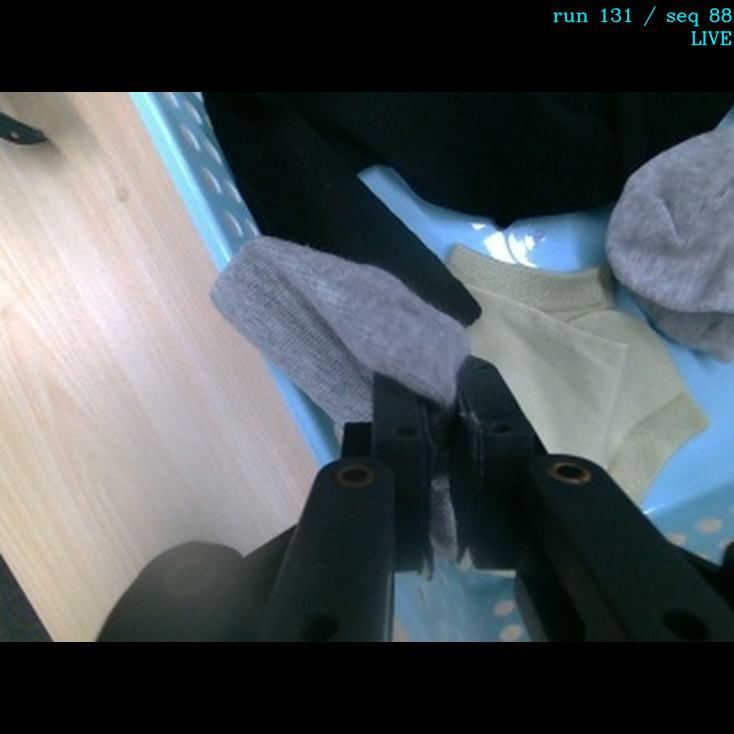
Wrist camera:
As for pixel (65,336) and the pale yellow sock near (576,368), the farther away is pixel (65,336).
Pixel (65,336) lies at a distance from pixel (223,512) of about 114 millimeters.
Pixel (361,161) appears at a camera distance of 210 millimeters.
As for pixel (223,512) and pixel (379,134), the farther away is pixel (223,512).
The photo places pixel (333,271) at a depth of 103 millimeters.
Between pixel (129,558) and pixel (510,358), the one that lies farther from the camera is pixel (129,558).
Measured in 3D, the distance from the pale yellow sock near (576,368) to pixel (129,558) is 232 millimeters.
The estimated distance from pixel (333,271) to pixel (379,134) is 124 millimeters.
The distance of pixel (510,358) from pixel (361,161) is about 104 millimeters.
